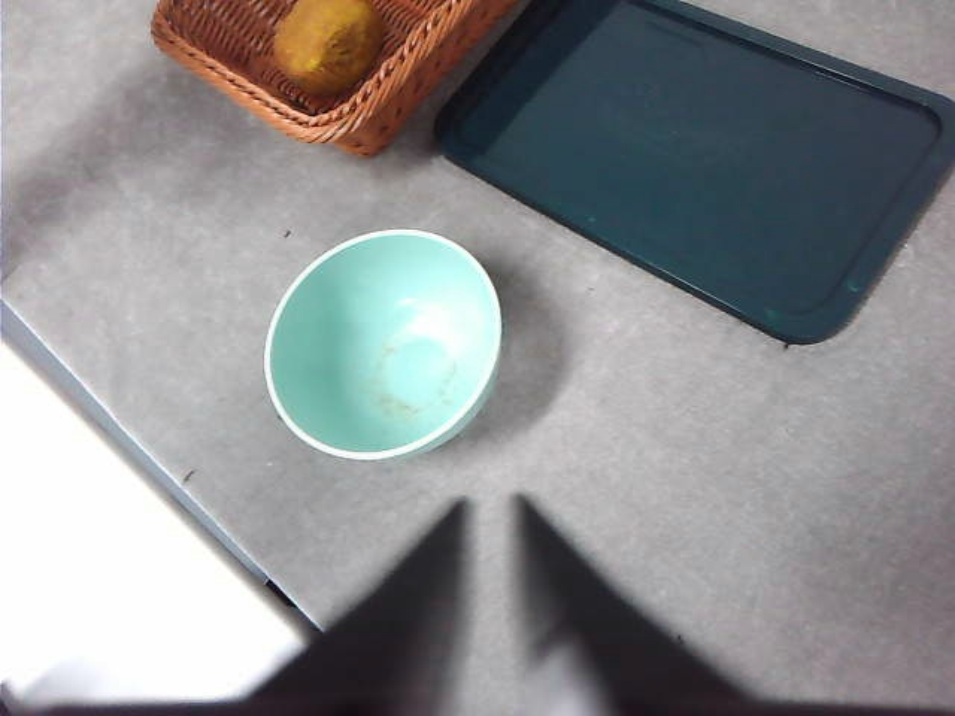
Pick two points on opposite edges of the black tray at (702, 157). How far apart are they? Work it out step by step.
Actual size ≈ 27.3 cm
Edges: (507, 30), (905, 241)
Size in pixels = √((905 − 507)² + (241 − 30)²) = 450 px
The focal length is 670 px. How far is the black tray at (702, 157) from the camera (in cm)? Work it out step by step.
Depth = focal length × actual size / size in pixels = 670 × 27.3 / 450 = 40.6 cm
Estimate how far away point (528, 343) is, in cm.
36.8
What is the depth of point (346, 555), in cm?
34.6
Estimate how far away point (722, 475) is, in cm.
32.2
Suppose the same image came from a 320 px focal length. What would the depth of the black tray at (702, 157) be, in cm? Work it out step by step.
Depth = focal length × actual size / size in pixels = 320 × 27.3 / 450 = 19.4 cm
